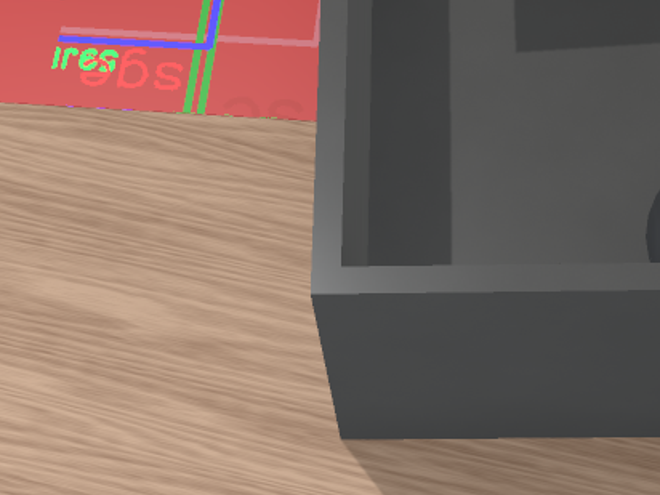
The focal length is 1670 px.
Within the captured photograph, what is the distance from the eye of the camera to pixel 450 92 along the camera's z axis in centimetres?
64.0

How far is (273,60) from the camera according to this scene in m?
0.66

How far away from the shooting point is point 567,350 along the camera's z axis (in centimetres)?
50.9

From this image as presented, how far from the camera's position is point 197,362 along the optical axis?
0.60m

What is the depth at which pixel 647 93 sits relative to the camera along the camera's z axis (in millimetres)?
633

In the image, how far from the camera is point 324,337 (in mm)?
504
